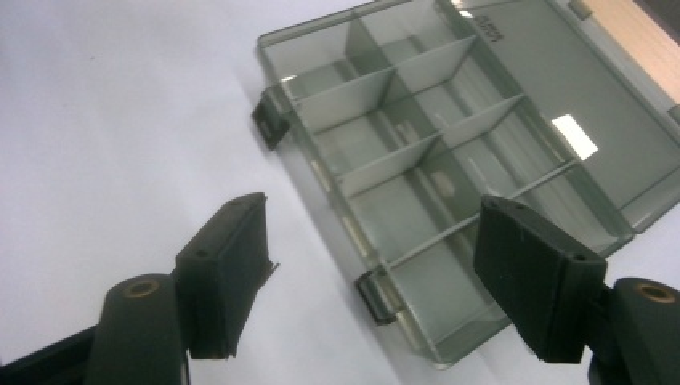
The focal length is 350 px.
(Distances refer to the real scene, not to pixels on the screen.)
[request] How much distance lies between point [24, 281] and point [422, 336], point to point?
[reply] About 19.9 cm.
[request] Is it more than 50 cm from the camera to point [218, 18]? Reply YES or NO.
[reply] NO.
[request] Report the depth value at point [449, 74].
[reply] About 24.5 cm.
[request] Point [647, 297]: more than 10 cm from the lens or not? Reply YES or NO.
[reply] NO.
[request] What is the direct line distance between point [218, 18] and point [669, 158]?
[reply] About 33.6 cm.
